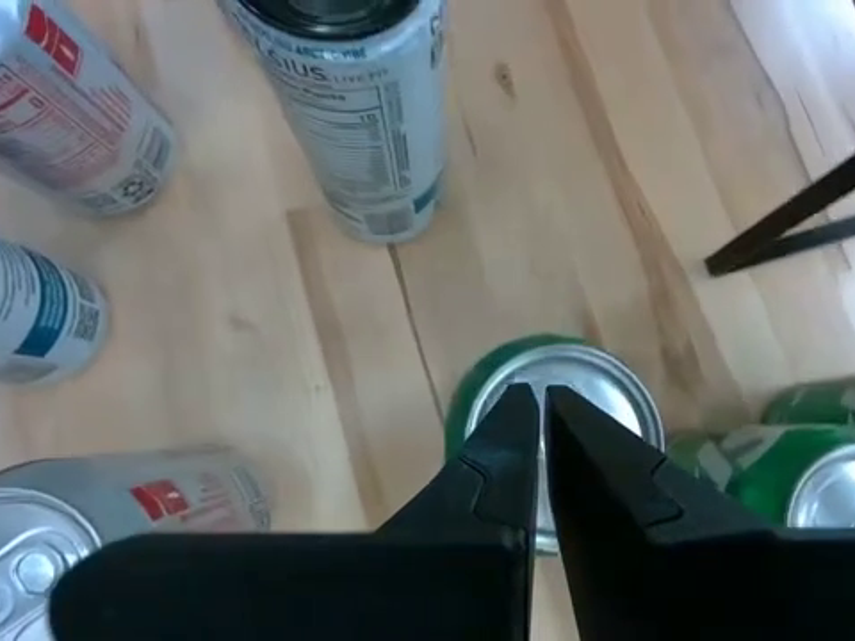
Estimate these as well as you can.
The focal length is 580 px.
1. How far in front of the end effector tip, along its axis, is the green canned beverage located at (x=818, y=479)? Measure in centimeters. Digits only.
3.8
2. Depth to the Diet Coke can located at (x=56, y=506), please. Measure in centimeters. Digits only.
14.2
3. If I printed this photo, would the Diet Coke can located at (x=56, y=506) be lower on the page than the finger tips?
yes
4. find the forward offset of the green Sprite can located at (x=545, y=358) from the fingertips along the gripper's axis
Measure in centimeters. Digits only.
4.8
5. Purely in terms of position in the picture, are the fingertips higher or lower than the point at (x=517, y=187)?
lower
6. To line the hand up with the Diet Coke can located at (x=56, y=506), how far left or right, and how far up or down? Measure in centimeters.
12.0 to the left; 3.9 down
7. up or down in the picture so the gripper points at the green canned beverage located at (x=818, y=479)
down
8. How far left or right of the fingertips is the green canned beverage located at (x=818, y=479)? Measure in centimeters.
7.9 to the right
